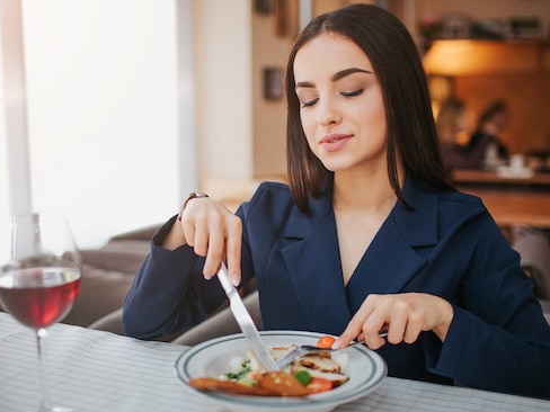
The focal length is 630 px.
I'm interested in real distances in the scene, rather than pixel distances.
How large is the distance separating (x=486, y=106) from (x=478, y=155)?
2.81 m

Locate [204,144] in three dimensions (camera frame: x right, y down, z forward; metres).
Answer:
(-0.50, -0.44, 4.48)

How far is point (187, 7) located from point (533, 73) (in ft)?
17.0

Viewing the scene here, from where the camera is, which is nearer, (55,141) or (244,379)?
(244,379)

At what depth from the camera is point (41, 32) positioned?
3.48 metres

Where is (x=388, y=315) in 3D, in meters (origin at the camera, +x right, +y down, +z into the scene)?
(0.16, 0.15, 0.89)

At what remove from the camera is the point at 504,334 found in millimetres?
1011

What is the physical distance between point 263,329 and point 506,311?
1.74 ft

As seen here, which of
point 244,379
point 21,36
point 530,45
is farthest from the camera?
point 530,45

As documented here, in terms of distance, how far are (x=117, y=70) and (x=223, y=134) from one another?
2.71 ft

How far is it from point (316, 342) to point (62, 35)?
3.27m

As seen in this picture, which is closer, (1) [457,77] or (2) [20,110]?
(2) [20,110]

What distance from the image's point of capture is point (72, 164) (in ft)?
12.1

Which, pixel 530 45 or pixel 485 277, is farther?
pixel 530 45

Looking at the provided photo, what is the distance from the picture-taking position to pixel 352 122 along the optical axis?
1142 millimetres

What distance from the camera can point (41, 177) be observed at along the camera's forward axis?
11.0ft

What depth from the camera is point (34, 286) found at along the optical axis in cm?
71

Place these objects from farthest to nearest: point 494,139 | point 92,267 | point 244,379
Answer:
1. point 494,139
2. point 92,267
3. point 244,379

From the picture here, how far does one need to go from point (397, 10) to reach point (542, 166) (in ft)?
10.5

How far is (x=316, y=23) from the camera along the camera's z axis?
4.05ft

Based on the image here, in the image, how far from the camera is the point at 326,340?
89cm

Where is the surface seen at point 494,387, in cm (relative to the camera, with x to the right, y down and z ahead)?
(34, 29, 100)

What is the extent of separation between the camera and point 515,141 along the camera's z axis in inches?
316
